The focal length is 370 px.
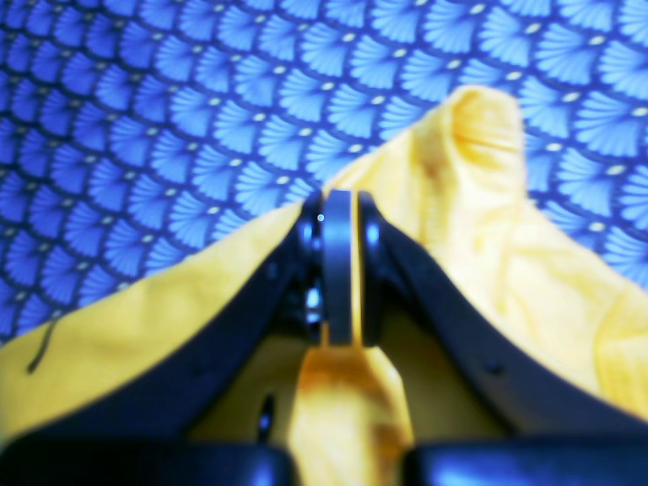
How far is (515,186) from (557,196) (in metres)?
0.02

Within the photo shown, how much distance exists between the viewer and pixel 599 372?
141 mm

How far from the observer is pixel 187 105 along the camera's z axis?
20.8 cm

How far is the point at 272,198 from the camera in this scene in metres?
0.19

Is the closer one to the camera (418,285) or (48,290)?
(418,285)

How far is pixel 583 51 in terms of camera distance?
0.530 ft

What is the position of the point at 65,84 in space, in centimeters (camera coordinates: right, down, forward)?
(-15.4, -9.5, 23.2)

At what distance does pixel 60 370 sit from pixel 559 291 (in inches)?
8.07

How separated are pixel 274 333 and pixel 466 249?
4.13 inches

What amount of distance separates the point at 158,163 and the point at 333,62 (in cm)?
10.8

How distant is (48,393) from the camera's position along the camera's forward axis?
0.15 meters

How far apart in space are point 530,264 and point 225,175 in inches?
5.99

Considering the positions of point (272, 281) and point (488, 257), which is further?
point (488, 257)

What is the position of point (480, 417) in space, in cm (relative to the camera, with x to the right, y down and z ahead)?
(2.3, 2.5, 5.2)

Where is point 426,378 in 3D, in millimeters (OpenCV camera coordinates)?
(20, 27, 71)

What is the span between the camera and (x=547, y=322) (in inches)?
5.78

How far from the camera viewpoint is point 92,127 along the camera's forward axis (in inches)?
8.70

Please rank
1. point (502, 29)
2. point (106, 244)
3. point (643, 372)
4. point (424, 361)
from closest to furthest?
1. point (424, 361)
2. point (643, 372)
3. point (502, 29)
4. point (106, 244)

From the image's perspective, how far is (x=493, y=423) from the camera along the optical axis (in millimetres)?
49

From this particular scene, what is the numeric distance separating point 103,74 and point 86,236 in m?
0.10

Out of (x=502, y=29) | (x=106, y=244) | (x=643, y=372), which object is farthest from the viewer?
(x=106, y=244)

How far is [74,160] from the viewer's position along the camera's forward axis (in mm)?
220

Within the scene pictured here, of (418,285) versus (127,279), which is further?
(127,279)
